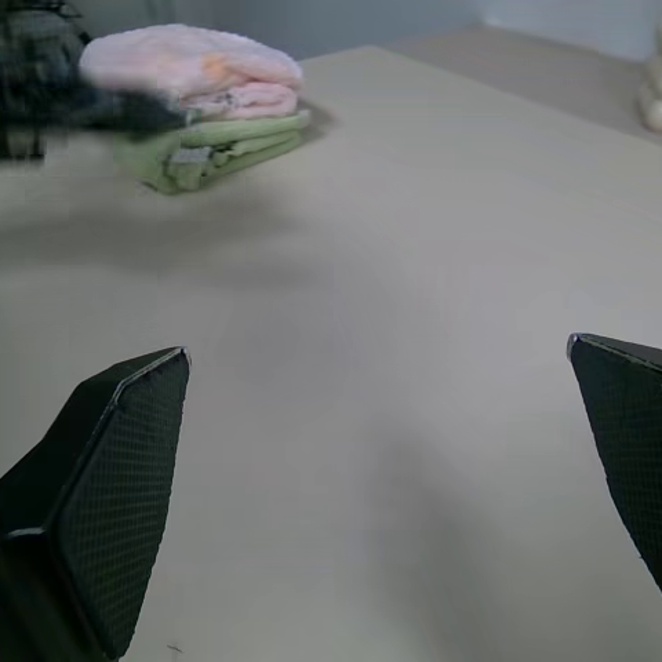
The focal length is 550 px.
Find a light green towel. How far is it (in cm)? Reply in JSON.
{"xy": [185, 159], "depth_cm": 42.1}
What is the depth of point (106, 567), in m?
0.065
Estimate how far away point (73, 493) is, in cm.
5.9
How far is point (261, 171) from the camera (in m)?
0.461
